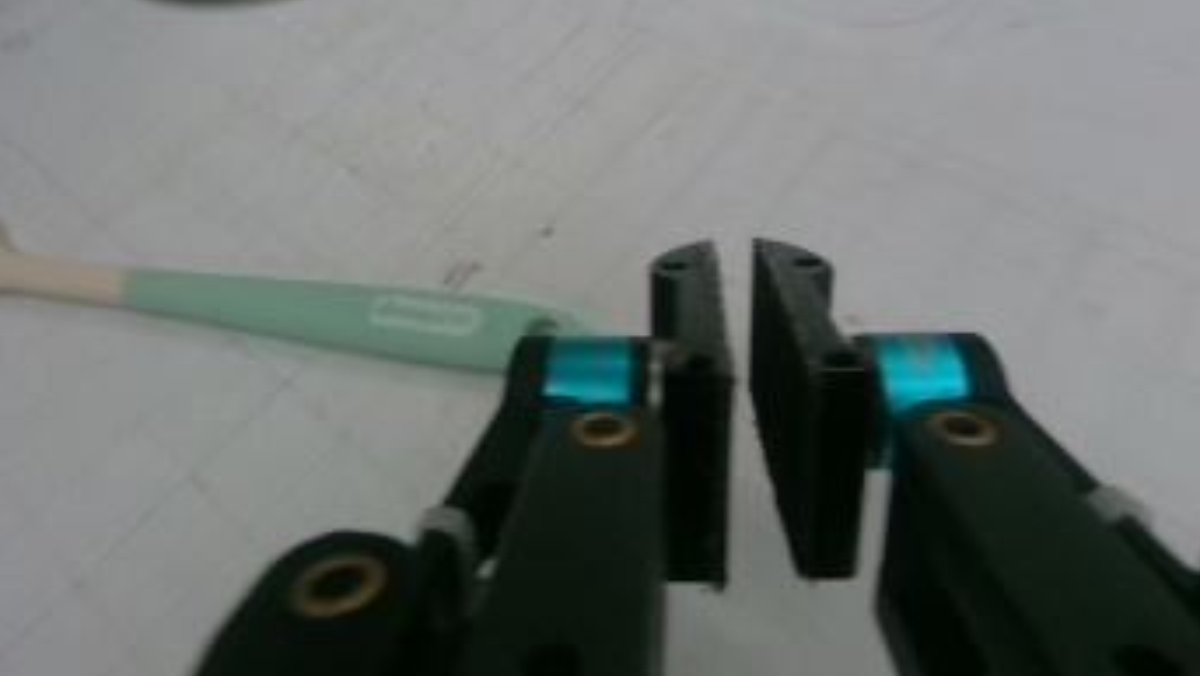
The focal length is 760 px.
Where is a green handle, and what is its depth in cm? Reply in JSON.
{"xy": [439, 327], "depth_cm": 15.2}
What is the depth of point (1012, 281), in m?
0.150
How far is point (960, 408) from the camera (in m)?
0.071
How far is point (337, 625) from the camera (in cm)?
4.9
